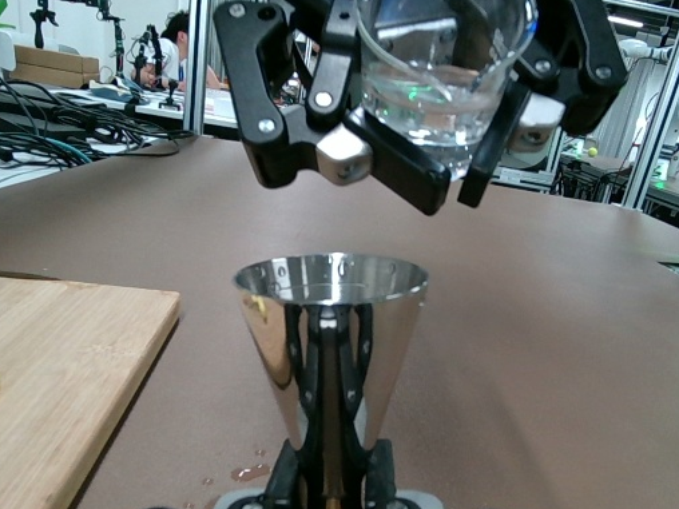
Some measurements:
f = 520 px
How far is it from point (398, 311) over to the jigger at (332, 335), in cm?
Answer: About 1.7cm.
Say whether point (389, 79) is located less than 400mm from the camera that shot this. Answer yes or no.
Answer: yes
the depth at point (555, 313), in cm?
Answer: Estimated at 51.5cm.
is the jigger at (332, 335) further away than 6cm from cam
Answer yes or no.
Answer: yes
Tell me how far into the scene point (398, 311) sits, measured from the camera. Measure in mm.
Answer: The depth is 117mm.
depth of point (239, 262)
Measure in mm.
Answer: Estimated at 517mm.
